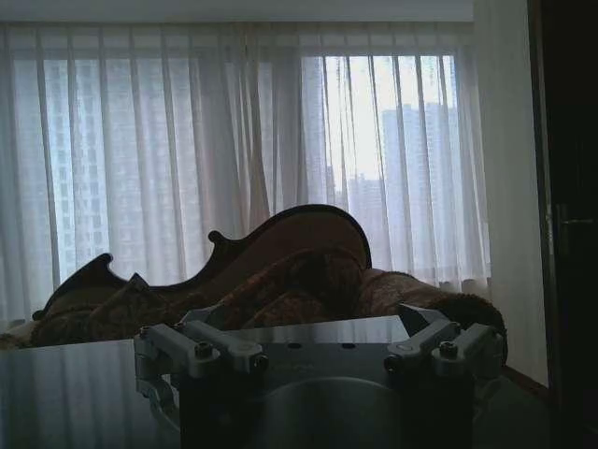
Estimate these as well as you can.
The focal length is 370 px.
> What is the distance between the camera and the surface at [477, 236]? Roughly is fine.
2.7 meters.
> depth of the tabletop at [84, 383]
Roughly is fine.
0.5 meters.
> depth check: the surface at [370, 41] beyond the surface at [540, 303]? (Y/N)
Y.
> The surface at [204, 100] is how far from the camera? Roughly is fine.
2.4 meters.
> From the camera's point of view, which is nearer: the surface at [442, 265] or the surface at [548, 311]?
The surface at [548, 311].
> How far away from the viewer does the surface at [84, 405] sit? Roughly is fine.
0.4 meters.
